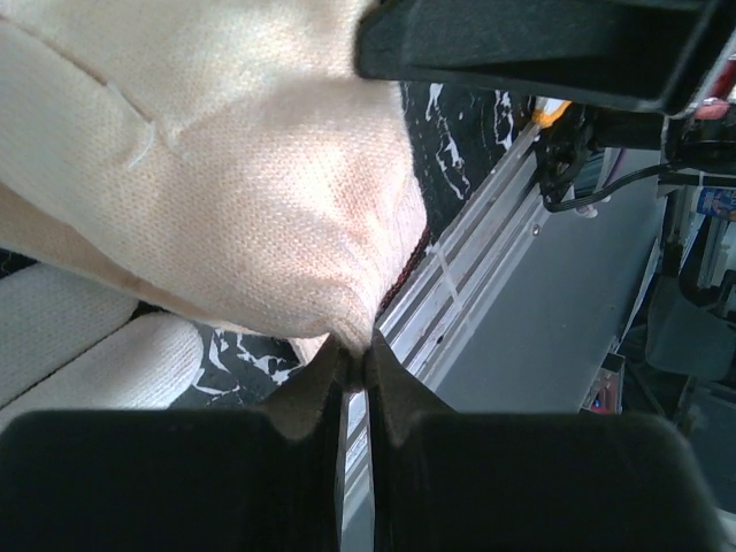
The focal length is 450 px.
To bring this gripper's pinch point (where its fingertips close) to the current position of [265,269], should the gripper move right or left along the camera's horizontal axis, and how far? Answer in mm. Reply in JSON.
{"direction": "left", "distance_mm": 22}

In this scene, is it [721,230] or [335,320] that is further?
[721,230]

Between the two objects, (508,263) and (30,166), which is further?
(508,263)

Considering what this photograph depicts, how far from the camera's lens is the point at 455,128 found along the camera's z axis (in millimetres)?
258

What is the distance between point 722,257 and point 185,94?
4.670 ft

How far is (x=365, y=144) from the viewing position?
11.7cm

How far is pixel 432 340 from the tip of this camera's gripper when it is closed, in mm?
161

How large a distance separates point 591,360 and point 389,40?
662 millimetres

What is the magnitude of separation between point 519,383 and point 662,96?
37.2 centimetres

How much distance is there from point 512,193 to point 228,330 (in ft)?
0.791

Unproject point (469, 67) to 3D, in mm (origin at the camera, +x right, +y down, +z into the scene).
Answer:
(29, -56, 118)

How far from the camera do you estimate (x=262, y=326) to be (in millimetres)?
115

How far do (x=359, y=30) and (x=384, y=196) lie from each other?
1.67 inches

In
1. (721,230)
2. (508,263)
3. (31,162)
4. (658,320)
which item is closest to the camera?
(31,162)

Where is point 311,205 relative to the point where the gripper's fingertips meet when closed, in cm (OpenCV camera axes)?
(-1.1, -3.7, -3.6)

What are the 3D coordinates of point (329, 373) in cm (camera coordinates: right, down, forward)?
(-0.7, 2.1, 10.0)

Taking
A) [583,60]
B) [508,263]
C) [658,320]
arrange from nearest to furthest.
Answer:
[583,60] → [508,263] → [658,320]

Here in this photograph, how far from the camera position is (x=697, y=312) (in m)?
1.833

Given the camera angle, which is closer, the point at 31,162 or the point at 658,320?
the point at 31,162

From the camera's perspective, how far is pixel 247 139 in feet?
0.343

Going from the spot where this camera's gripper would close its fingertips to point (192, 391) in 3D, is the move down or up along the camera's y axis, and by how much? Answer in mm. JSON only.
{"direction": "down", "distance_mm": 24}

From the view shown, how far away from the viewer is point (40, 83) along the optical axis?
0.094 metres

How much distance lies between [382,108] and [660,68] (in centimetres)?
7.0

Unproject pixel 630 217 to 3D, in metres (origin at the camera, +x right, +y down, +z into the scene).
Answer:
(0.363, -0.083, 0.598)

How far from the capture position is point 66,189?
0.321 feet

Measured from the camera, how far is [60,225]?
113mm

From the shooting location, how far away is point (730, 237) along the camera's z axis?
109.8cm
